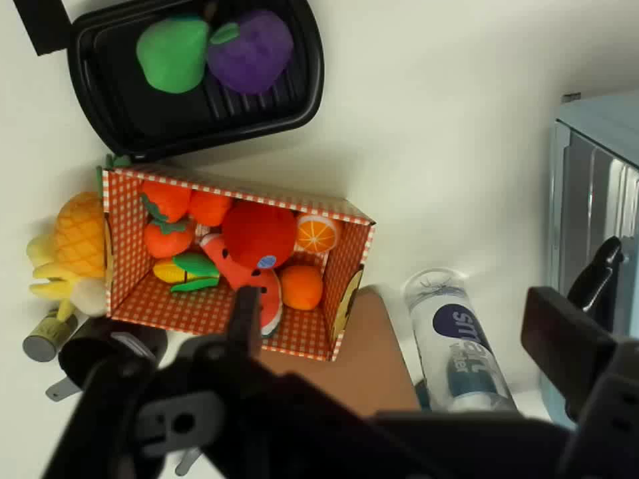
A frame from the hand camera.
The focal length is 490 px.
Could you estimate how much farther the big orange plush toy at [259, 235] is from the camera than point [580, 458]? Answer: 42.3 centimeters.
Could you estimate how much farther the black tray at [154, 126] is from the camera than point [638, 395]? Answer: 44.5 centimeters.
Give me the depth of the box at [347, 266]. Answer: Looks like 53.1 centimeters.
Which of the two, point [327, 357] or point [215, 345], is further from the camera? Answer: My answer is point [327, 357].
